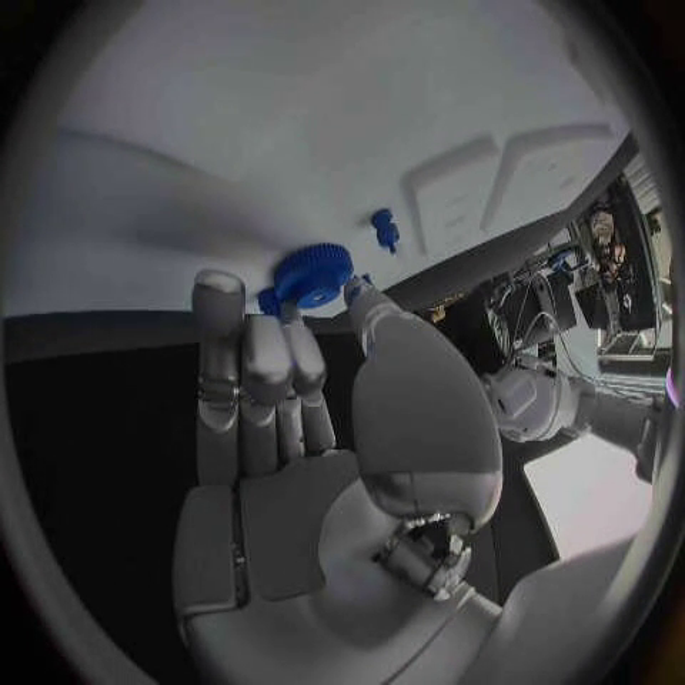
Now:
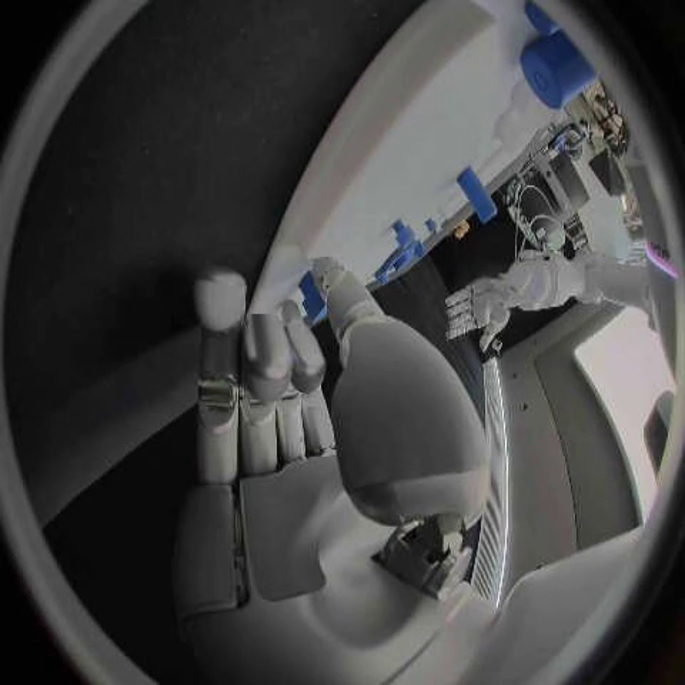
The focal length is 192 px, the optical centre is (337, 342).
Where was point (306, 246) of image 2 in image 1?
moved
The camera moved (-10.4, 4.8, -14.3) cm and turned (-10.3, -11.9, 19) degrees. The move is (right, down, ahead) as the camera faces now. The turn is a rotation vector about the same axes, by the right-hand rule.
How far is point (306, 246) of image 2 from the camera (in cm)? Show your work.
In image 1: it moved, so can't triangulate
Estimated depth ~ 8.0 cm
